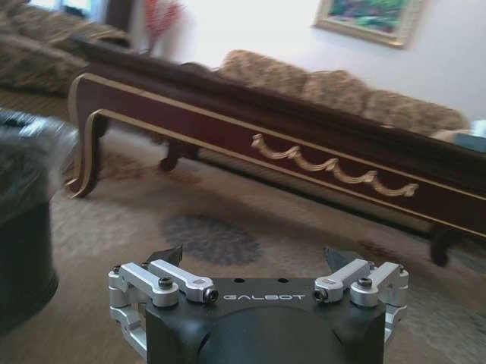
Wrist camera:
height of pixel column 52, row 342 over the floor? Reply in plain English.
It's 0 millimetres up.

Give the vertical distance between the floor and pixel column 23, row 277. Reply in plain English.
Its height is 150 millimetres.

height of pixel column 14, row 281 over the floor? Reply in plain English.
Its height is 148 millimetres.

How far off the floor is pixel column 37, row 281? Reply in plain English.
Its height is 139 millimetres.

